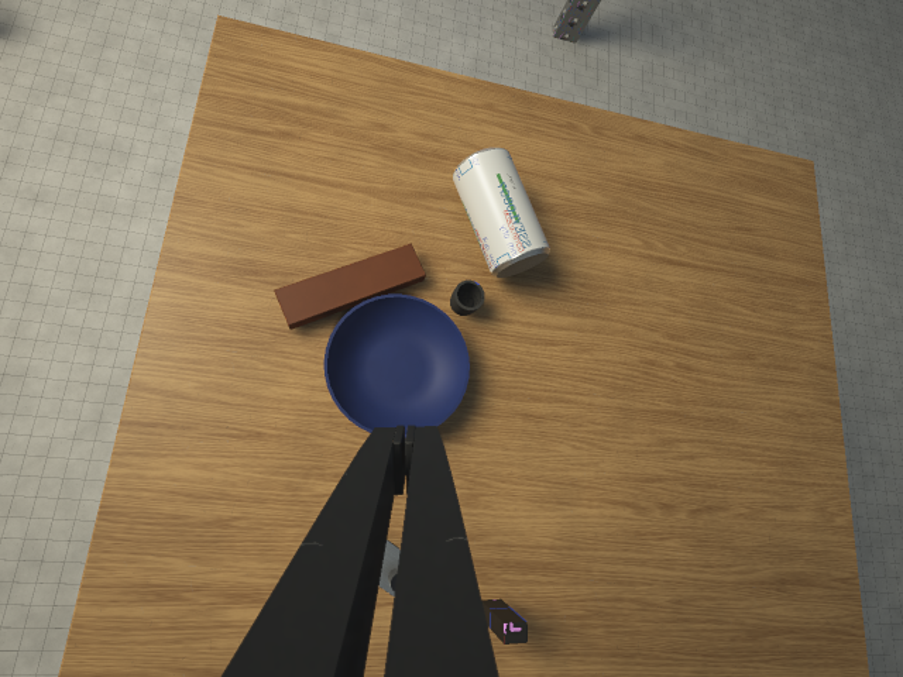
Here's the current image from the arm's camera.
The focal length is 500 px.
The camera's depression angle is 72 deg.
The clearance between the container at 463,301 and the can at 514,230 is 0.02 metres.
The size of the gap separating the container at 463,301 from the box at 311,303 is 0.03 metres.
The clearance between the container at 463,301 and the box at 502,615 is 0.28 metres.
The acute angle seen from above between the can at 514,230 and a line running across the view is 68 deg.
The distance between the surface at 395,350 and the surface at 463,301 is 0.09 metres.
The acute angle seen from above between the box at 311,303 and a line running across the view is 25 deg.
